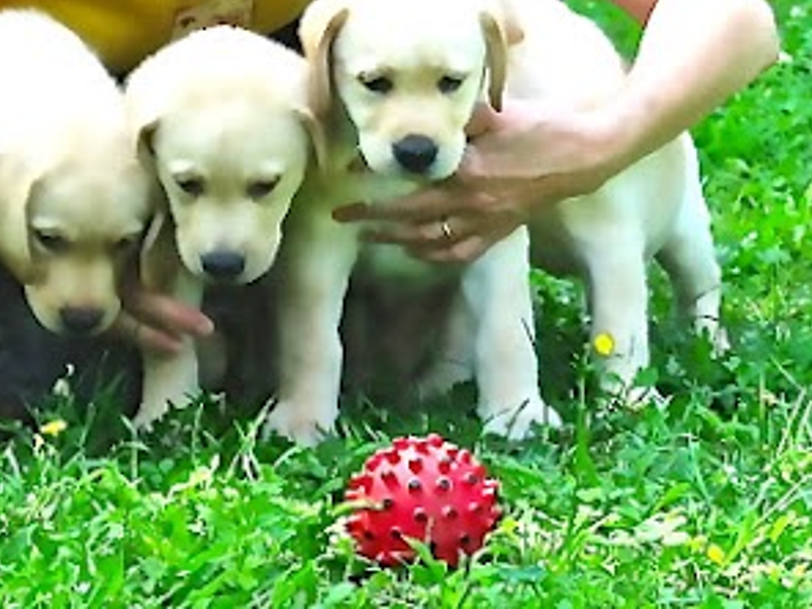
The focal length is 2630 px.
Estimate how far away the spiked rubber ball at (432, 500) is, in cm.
291.0
